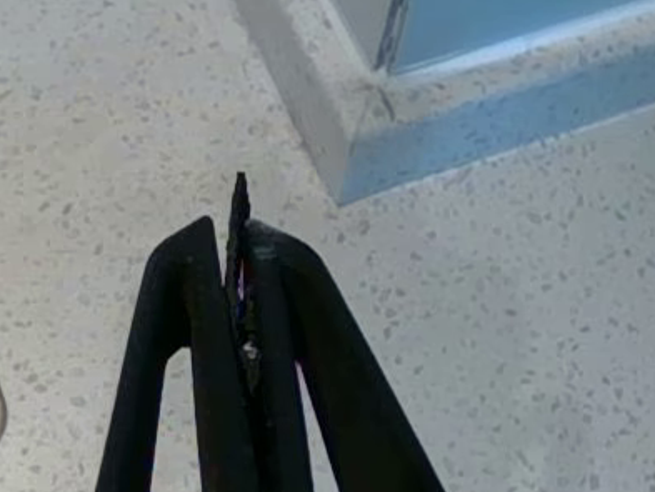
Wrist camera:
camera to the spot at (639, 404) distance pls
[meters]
roughly 0.355 m
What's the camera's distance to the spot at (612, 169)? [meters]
roughly 0.396 m
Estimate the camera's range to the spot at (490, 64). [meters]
roughly 0.369 m
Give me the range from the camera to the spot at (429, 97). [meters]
roughly 0.360 m
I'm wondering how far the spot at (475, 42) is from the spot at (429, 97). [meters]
roughly 0.024 m
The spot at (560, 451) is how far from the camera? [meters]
roughly 0.345 m
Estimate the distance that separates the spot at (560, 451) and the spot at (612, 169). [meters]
roughly 0.107 m
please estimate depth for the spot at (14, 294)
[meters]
roughly 0.343 m
